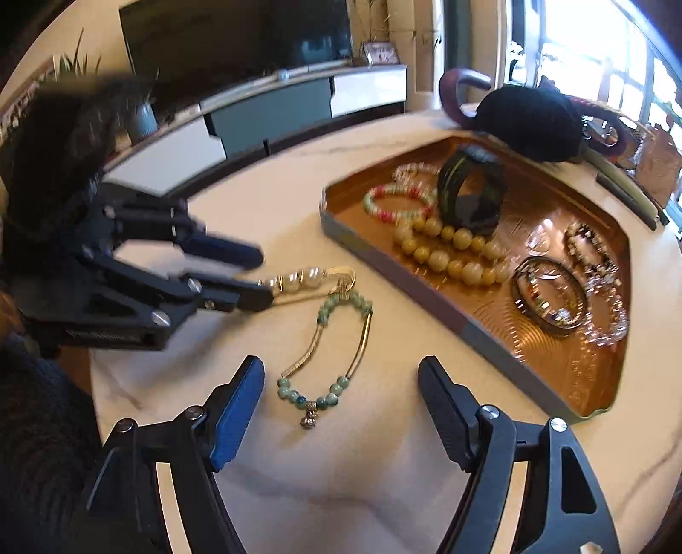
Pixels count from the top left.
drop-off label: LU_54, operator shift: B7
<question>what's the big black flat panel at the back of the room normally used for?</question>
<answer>It's a TV, used for watching shows and films.</answer>
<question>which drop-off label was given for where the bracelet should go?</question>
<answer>LU_54</answer>
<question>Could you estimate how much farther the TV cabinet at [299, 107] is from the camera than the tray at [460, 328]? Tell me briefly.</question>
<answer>By about 0.843 m.</answer>
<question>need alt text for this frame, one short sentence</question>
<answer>Black robot grippers work over a marble-look table with beaded bracelets and a copper-coloured tray.</answer>
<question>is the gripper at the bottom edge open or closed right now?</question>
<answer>Open</answer>
